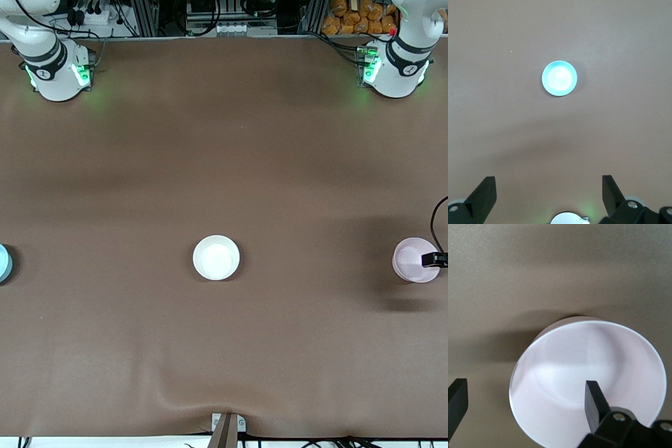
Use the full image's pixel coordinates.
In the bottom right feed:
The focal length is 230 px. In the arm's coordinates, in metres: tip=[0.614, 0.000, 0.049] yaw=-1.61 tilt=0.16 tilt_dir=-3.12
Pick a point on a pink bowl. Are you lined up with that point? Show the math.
Pink bowl: pixel (587, 372)
Where the gripper would land: (528, 369)
Gap right in the image ≈ 0.053 m
Gap up in the image ≈ -0.009 m
Image right, in the arm's axes = (cos(yaw), sin(yaw)) = (cos(-1.61), sin(-1.61)) = (-0.039, -0.999)
Image up, in the arm's axes = (-sin(yaw), cos(yaw)) = (0.999, -0.039)
Move = gap right × image right + gap up × image up = 0.053 × (-0.039, -0.999) + (-0.009) × (0.999, -0.039) = (-0.011, -0.053) m
Target = tip + move = (0.614, 0.000) + (-0.011, -0.053) = (0.603, -0.053) m
Distance to move = √((-0.011)² + (-0.053)²) = 0.054 m
Lined up (within 0.02 m)? 0.054 ≥ 0.02, so no
